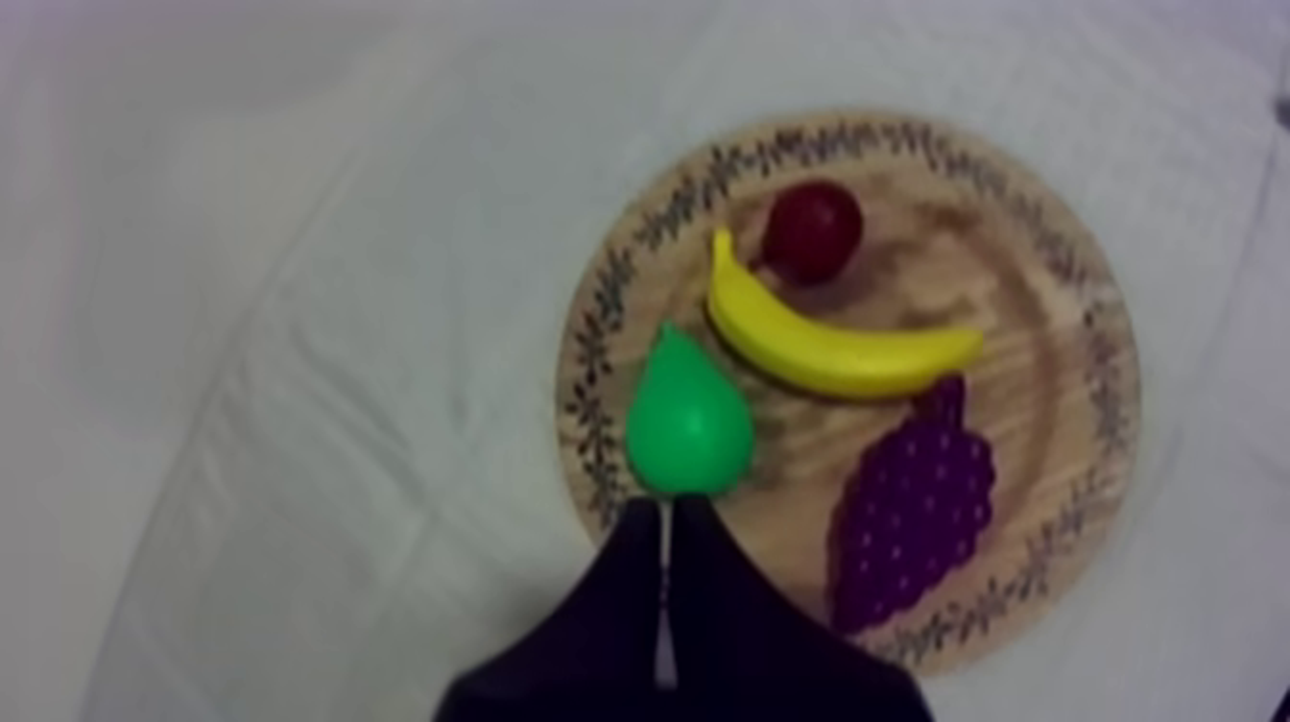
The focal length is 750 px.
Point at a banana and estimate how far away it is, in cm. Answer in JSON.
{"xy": [834, 350], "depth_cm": 36.1}
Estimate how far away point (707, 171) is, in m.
0.425
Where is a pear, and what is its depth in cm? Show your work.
Pixel: (686, 429)
Edge pixels: (634, 396), (753, 446)
Size in pixels = √((753 - 634)² + (446 - 396)²) = 129 px
Real size ≈ 6.3 cm
Depth = focal length · real size / size in pixels = 750 · 6.3 / 129 = 36.6 cm
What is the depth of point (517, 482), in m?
0.432
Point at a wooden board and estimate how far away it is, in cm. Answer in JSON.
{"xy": [1047, 240], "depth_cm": 36.9}
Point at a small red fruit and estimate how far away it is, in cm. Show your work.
Pixel: (814, 229)
Edge pixels: (771, 213), (853, 254)
Size in pixels = √((853 - 771)² + (254 - 213)²) = 92 px
Real size ≈ 4.8 cm
Depth = focal length · real size / size in pixels = 750 · 4.8 / 92 = 39.1 cm
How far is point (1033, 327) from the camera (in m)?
0.369
